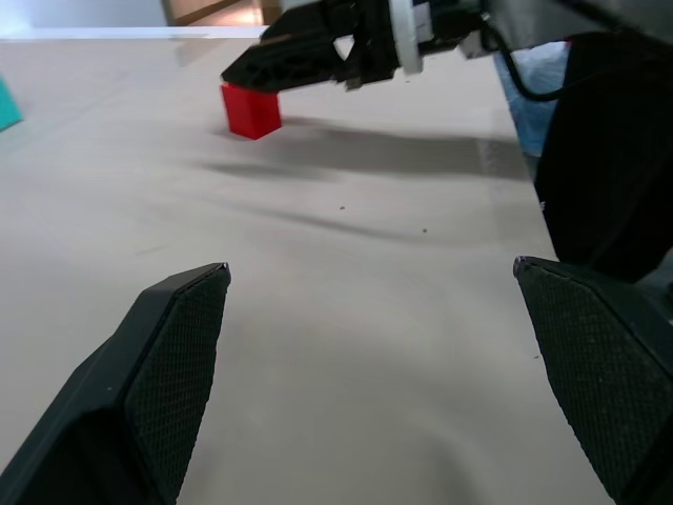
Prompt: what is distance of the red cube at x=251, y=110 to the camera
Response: 29.5 cm

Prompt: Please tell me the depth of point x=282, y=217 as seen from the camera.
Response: 22.3 cm

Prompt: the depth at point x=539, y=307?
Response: 9.1 cm

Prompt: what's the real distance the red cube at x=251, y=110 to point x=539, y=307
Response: 25.6 cm

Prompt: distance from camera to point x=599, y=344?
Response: 7.0 cm

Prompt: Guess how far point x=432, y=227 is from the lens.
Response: 21.2 cm

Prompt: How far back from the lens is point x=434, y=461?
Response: 11.7 cm

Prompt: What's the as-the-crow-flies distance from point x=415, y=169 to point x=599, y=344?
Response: 20.6 cm

